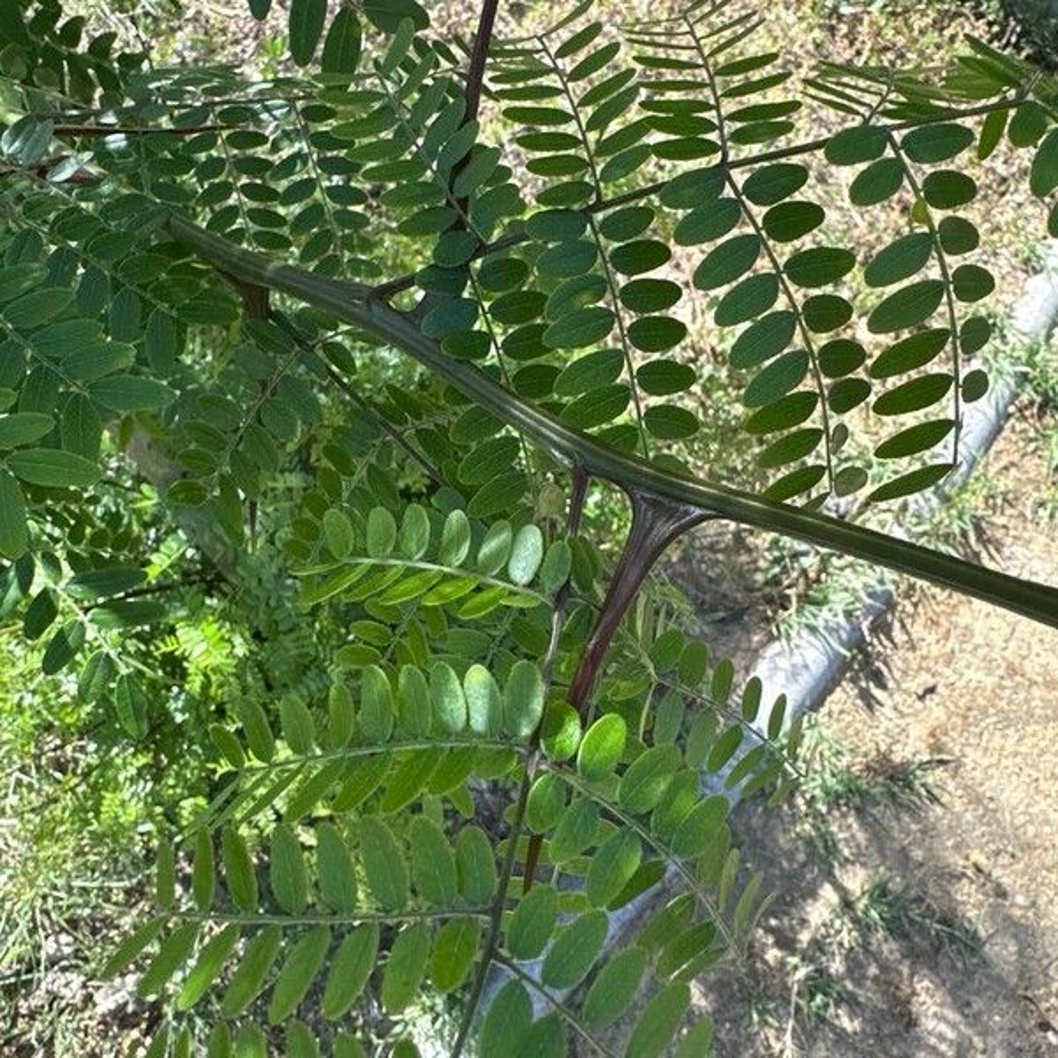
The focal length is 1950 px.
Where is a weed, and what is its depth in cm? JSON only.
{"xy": [856, 787], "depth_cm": 133.0}
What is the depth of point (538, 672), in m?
0.487
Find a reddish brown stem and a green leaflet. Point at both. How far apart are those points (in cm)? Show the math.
Reddish brown stem: at (618, 602), depth ≈ 48.6 cm
Green leaflet: at (298, 972), depth ≈ 45.4 cm
Difference across the image ≈ 11.4 cm
Depth difference = 48.6 − 45.4 = 3.2 cm
Distance = √(difference across the image² + depth difference²) = √(11.4² + 3.2²) = 11.8 cm
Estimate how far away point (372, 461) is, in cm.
69.2
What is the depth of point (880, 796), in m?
1.334
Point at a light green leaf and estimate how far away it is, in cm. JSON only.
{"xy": [350, 970], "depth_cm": 44.9}
